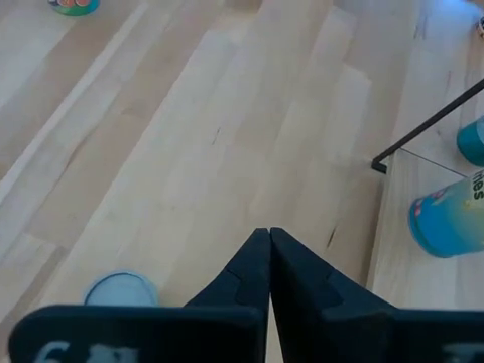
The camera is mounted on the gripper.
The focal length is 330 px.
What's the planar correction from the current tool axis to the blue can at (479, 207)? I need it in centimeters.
Right by 19.1 centimeters, then down by 5.3 centimeters.
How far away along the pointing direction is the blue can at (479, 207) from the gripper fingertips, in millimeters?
149 millimeters.
